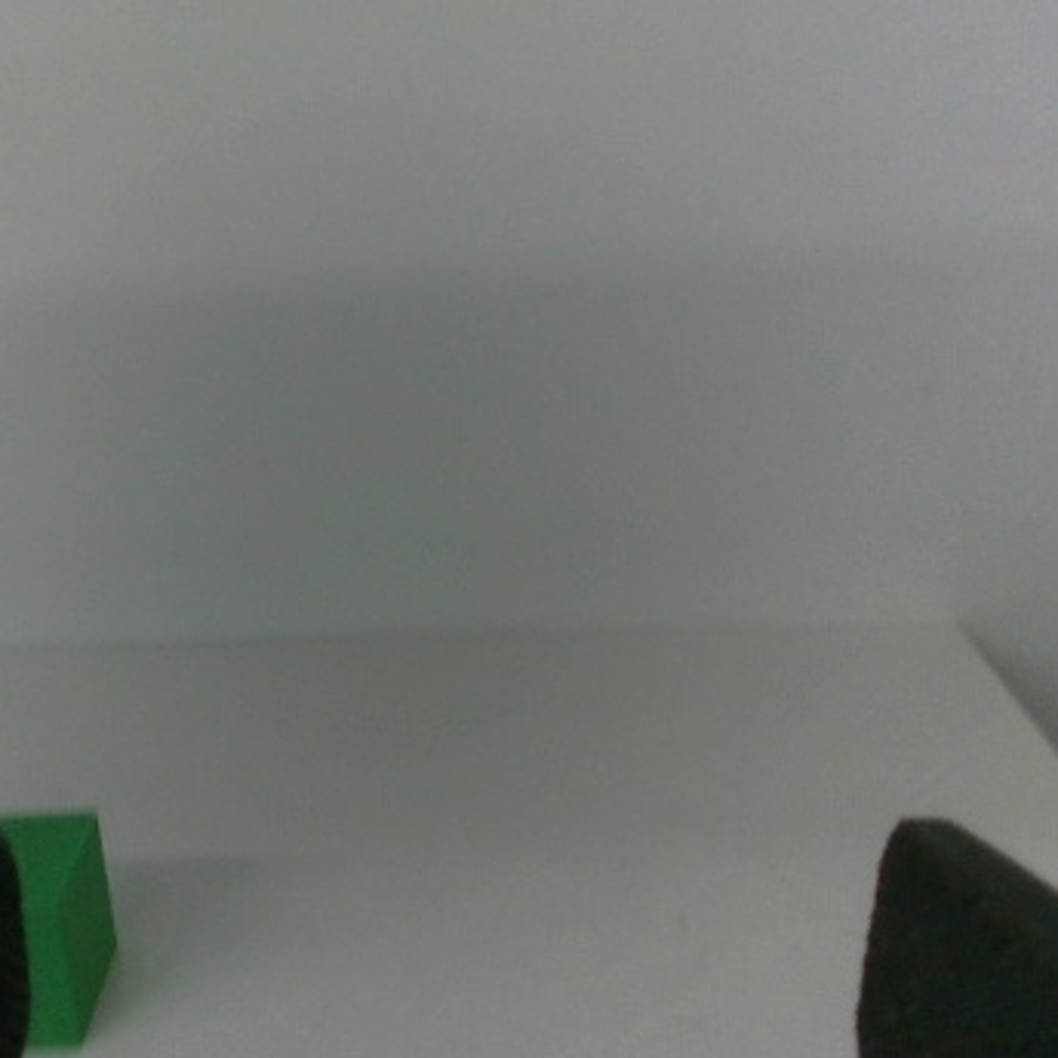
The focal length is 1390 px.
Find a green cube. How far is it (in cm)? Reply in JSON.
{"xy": [53, 841], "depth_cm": 41.2}
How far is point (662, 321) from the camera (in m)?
0.60
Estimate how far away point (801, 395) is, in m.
0.61
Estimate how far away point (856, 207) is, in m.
0.57
